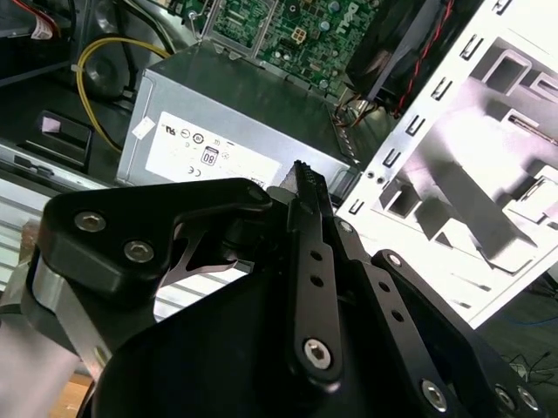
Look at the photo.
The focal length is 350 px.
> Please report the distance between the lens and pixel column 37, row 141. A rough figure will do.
Pixel column 37, row 141 sits 0.21m from the camera.
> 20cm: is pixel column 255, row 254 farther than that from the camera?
no
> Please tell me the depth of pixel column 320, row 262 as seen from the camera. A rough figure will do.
Pixel column 320, row 262 appears at a camera distance of 0.09m.
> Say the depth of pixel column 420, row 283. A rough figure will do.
Pixel column 420, row 283 is at a depth of 0.11m.
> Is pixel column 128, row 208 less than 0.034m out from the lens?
no
